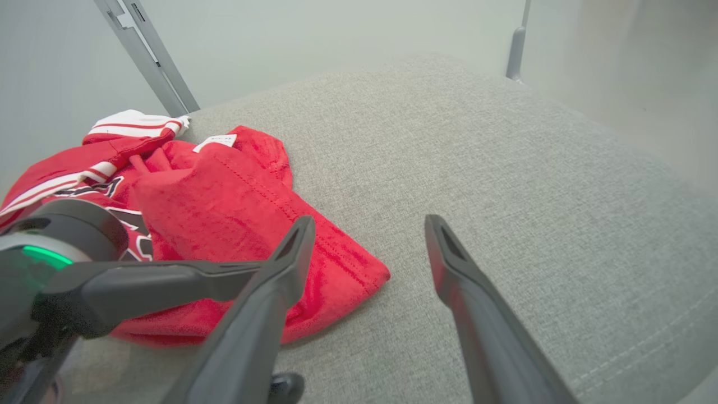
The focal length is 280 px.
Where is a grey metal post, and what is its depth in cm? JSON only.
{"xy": [145, 55], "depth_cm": 60.0}
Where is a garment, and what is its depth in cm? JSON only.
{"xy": [235, 214], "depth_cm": 15.0}
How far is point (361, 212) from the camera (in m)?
0.20
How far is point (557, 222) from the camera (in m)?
0.18
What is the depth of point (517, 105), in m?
0.28
